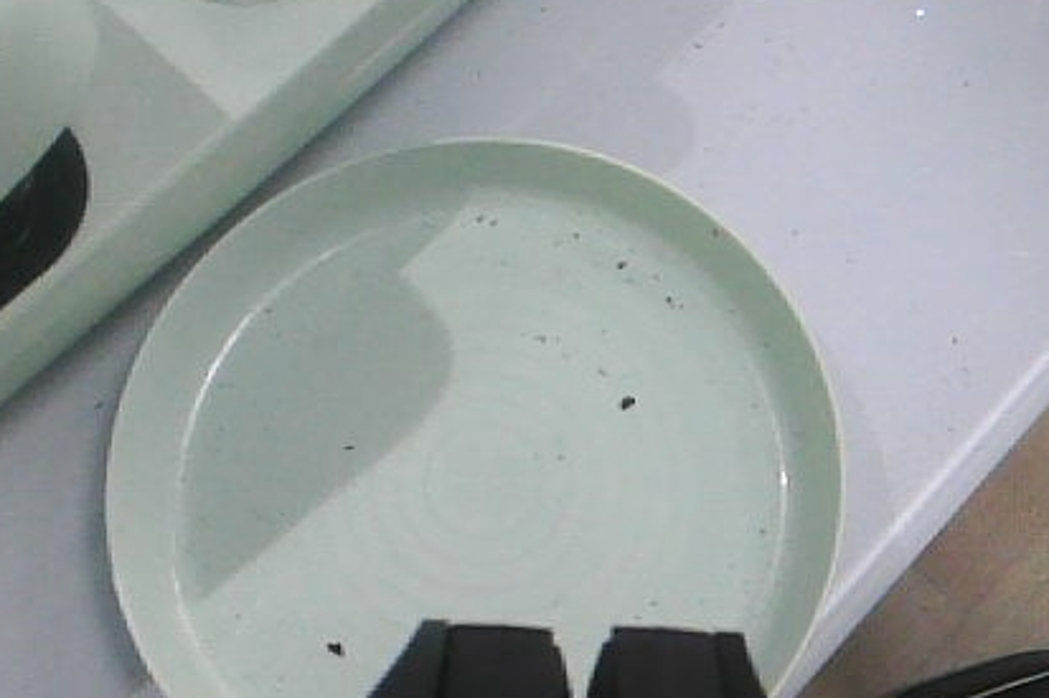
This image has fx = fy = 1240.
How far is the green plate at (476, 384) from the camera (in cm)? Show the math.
Physical span ≈ 18.4 cm
Edges: (107, 513), (822, 374)
Span in pixels = √((822 - 107)² + (513 - 374)²) = 728 px
Depth = focal length × physical span / span in pixels = 1240 × 18.4 / 728 = 31.3 cm
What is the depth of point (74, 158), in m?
0.293
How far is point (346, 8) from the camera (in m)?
0.306
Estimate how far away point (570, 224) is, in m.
0.348
